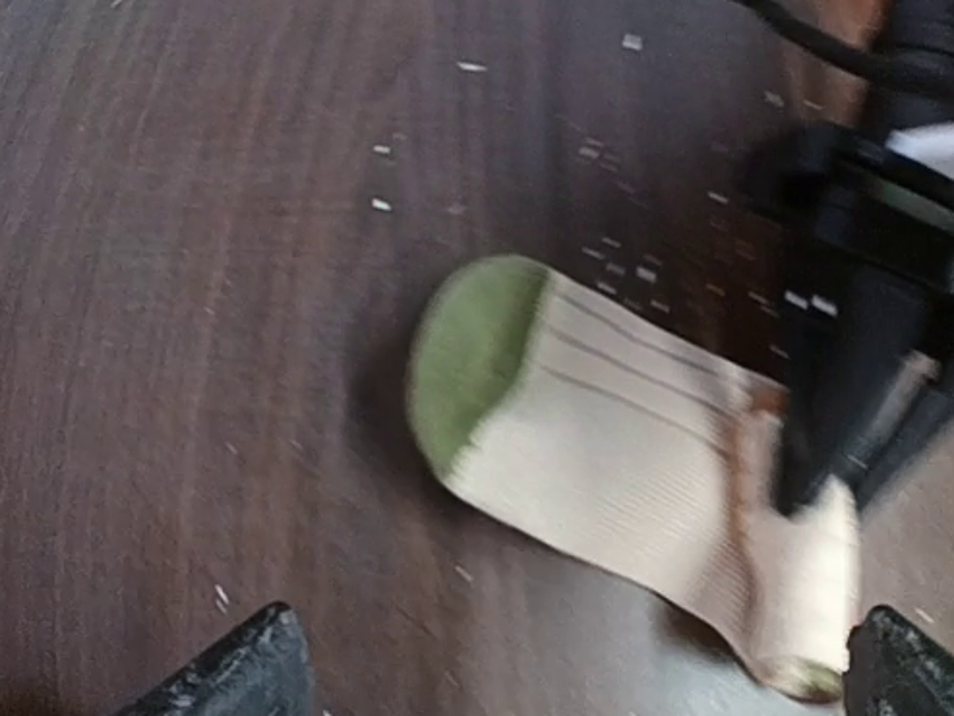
How far away is the sock @ (604, 436) from the hand's fingertips? [centimetres] Tell me briefly.
Answer:
Around 10.0 cm to the sock @ (604, 436).
